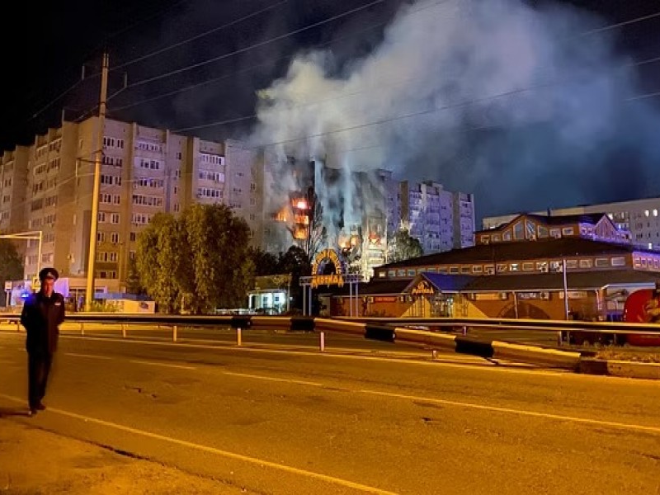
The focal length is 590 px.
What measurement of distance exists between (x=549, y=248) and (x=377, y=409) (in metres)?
53.9

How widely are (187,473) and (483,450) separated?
3096 mm

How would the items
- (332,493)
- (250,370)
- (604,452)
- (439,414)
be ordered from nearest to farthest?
1. (332,493)
2. (604,452)
3. (439,414)
4. (250,370)

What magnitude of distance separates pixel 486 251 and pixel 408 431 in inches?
2330

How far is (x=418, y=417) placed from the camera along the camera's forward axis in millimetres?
8043

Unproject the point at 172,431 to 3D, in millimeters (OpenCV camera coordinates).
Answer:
(-1967, 2309, 7387)

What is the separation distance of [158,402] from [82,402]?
4.15 feet

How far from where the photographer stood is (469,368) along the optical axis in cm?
1327

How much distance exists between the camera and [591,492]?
16.5 ft

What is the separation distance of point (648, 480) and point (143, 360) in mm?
12425

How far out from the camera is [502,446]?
6476 mm

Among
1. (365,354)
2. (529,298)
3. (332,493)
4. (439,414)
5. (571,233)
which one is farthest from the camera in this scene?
(571,233)

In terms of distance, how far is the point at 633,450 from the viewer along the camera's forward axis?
631 centimetres

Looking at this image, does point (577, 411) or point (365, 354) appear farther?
point (365, 354)

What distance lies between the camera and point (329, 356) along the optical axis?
15.5m

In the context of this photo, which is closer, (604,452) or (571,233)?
(604,452)

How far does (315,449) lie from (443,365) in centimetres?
797

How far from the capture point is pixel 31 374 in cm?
845

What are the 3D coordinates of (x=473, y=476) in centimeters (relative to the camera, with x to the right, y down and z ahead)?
(132, 212, 549)

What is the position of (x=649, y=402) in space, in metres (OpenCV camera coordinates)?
(4.98, 2.41, 9.27)

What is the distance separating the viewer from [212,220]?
54.3 metres

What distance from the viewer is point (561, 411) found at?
27.6 ft
